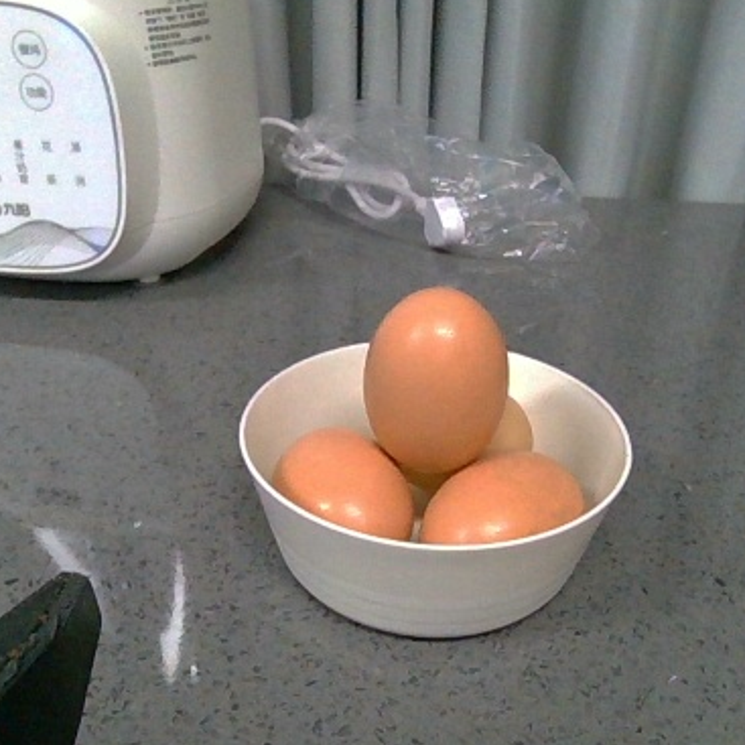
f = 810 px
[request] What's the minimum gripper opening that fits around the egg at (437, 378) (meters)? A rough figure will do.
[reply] 0.04 meters
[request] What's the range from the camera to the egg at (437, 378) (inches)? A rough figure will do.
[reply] 9 inches
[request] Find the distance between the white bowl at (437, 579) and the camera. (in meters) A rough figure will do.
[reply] 0.21 meters
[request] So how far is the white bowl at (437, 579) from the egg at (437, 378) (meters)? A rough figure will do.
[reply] 0.06 meters
